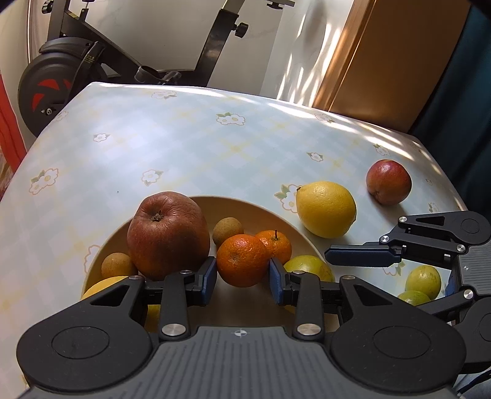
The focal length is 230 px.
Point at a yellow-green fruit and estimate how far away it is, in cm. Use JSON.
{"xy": [326, 207], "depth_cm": 19.7}
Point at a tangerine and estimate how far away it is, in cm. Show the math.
Location: (242, 257)
Opposite edges: (237, 287), (247, 234)
Size in pixels = sqrt((247 - 237)**2 + (287 - 234)**2) = 54 px
Real size ~ 3.6 cm
Distance = focal length * real size / size in pixels = 230 * 3.6 / 54 = 15.3 cm
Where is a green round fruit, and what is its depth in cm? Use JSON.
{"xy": [309, 263], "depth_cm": 16.6}
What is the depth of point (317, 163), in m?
0.310
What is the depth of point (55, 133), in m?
0.250
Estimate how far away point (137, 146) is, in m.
0.260
